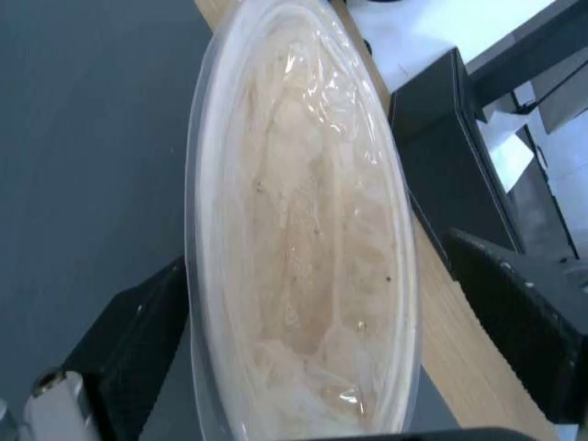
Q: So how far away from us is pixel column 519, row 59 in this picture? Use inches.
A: around 18.3 inches
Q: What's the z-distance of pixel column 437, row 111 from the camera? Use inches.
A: around 13.1 inches
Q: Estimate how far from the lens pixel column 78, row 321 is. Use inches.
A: around 4.7 inches
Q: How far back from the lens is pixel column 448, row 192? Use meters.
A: around 0.347 meters
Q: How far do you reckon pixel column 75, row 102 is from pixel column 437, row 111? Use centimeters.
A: around 33.2 centimeters
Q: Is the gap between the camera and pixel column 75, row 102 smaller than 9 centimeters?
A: nope
